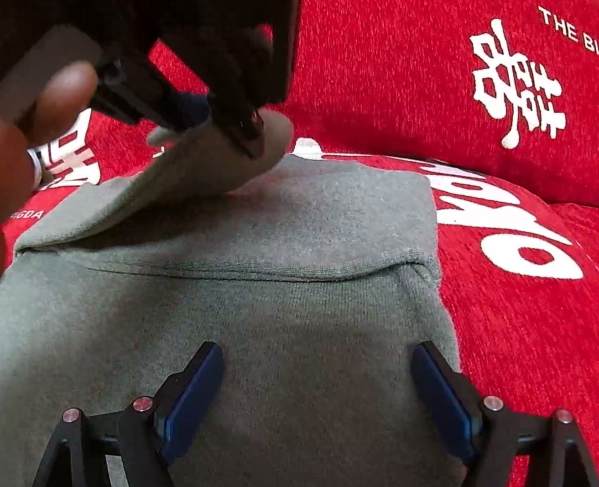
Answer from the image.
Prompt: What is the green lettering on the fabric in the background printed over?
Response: The lettering is white, not green; it's on red fabric.

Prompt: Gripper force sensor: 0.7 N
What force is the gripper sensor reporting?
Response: 0.7 N

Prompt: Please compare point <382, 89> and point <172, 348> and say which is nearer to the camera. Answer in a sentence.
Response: Point <172, 348> is closest.

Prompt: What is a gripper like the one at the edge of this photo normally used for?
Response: Grasping and moving objects

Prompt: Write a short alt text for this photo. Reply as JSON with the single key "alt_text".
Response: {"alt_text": "Black grippers over a folded grey garment lying on a red fabric surface with white lettering"}

